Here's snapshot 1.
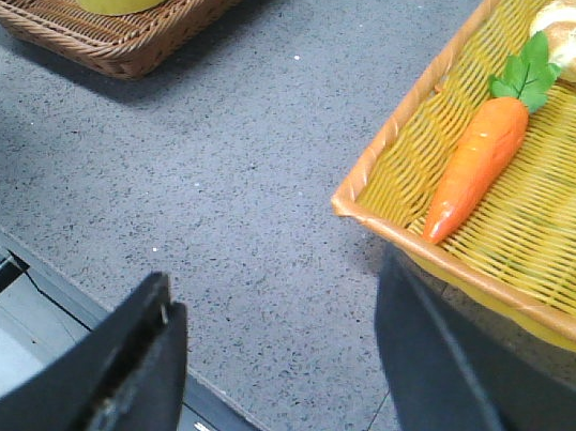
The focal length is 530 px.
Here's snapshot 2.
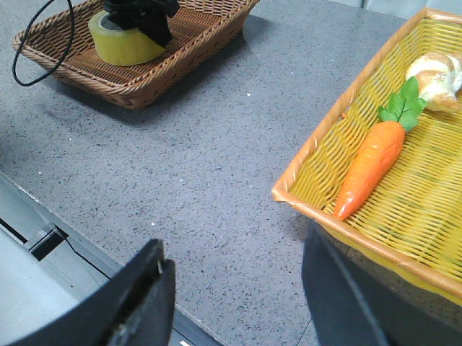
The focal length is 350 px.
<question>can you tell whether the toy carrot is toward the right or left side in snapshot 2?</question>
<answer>right</answer>
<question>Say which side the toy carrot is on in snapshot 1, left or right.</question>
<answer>right</answer>
